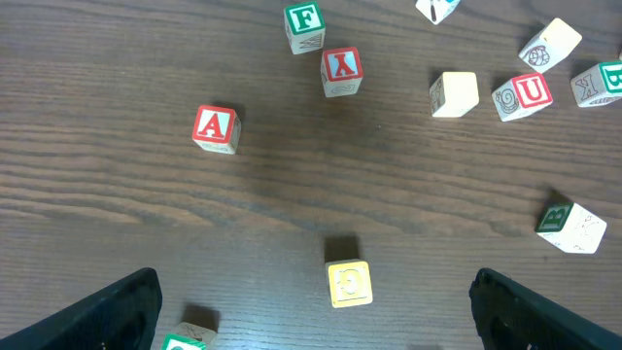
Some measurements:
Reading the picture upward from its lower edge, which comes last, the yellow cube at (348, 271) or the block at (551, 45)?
The block

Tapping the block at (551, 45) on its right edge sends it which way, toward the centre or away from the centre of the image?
Toward the centre

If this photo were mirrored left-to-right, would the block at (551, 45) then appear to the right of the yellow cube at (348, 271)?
No

